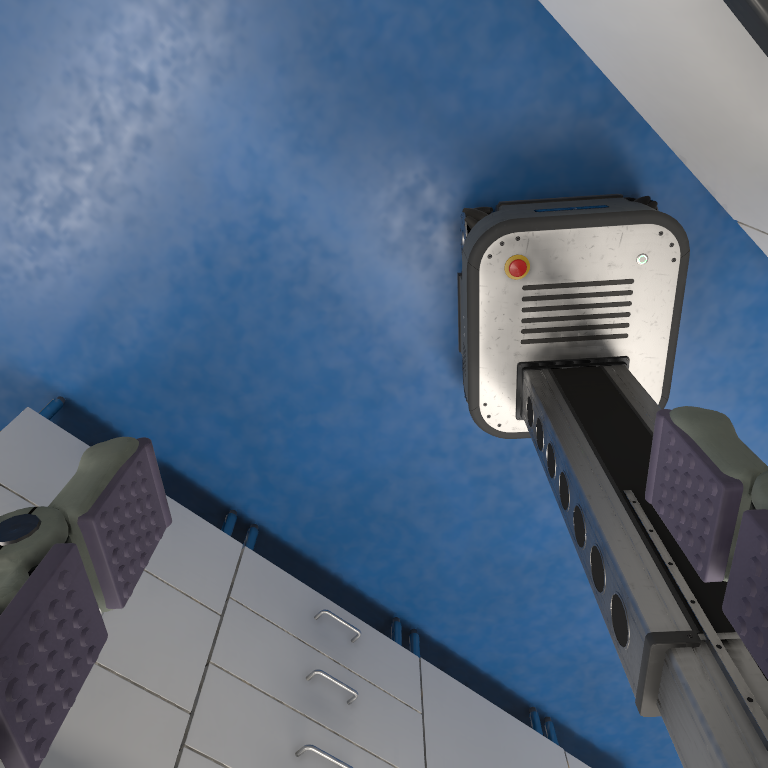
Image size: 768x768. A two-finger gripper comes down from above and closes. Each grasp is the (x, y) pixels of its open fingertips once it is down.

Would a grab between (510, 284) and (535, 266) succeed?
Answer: No

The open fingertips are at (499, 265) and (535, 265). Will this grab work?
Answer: Yes

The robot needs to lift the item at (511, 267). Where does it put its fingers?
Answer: [[504, 276], [530, 258]]

